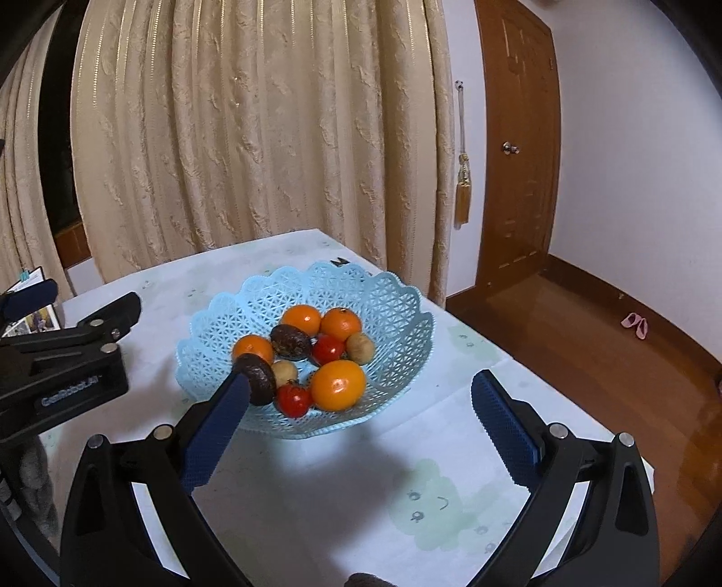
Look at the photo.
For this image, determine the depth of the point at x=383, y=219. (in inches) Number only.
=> 34.1
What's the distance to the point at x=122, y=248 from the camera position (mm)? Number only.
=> 555
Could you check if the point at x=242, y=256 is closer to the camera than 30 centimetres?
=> Nope
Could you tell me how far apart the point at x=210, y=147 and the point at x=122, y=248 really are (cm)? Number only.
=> 37.2
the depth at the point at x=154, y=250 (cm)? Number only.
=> 54.5
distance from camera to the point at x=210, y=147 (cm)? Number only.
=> 60.3
